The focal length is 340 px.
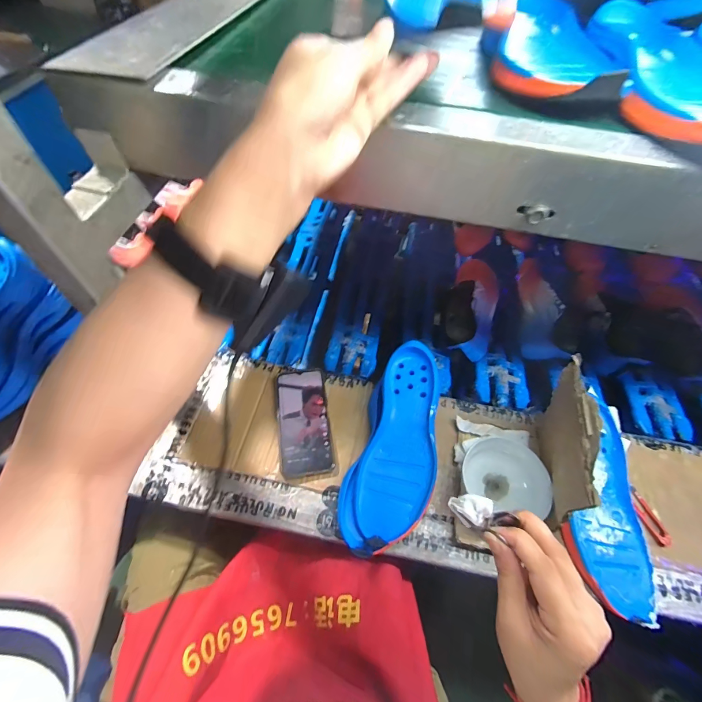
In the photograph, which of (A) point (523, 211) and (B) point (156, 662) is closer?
(A) point (523, 211)

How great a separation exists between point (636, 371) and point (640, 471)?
204 millimetres

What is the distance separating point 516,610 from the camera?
0.825 ft

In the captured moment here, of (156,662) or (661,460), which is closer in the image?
(156,662)

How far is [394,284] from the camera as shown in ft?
2.47

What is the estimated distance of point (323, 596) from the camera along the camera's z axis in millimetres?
452

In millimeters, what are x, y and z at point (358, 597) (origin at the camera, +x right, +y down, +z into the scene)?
(9, 318, 438)

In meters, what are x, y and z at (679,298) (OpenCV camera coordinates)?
(0.766, -0.122, 0.790)

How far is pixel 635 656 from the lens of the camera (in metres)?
0.82

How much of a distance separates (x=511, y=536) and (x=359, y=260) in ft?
2.11

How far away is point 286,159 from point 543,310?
1.985 feet

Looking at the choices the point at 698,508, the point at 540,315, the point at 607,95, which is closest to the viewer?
the point at 607,95

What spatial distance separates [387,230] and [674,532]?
2.455ft

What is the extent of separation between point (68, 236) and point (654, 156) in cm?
48.8

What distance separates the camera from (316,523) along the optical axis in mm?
454

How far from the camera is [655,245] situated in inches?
12.49

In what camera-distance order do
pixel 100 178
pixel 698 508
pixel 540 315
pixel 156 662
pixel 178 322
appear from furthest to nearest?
1. pixel 540 315
2. pixel 698 508
3. pixel 156 662
4. pixel 100 178
5. pixel 178 322

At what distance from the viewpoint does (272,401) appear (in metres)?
0.54

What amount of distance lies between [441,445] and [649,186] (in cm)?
37.9

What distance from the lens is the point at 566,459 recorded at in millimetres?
388

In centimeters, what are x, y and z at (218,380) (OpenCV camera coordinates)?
(-21.8, 4.8, 55.7)

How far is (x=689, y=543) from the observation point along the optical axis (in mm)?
458

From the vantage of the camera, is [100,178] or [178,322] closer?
[178,322]
